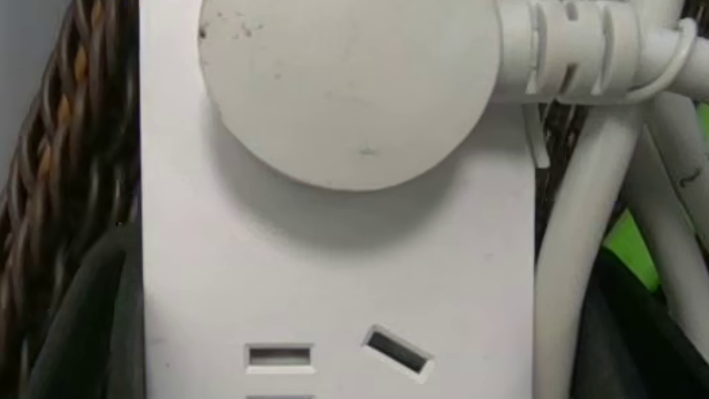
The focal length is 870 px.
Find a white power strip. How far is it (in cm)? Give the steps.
Position in the image: (338, 301)
Opposite edges: (145, 268), (532, 264)
Apparent size = √((532 − 145)² + (268 − 264)²) = 387 px
Real size ≈ 6.3 cm
Depth = focal length × real size ÷ apparent size = 870 × 6.3 ÷ 387 = 14.2 cm
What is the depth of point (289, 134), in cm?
11.9
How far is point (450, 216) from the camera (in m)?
0.140
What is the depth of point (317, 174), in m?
0.119
